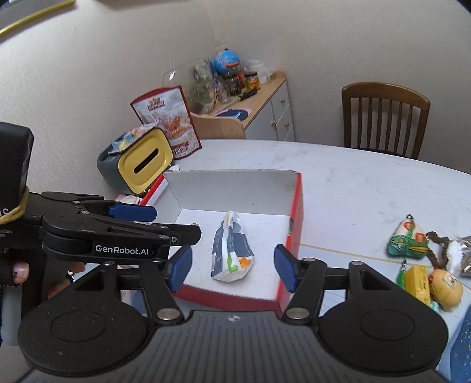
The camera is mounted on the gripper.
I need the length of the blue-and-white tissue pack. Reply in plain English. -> Measured end to end, the blue-and-white tissue pack is approximately 11.4 centimetres.
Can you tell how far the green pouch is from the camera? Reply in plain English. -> From where the picture was taken, the green pouch is about 26.3 centimetres away.
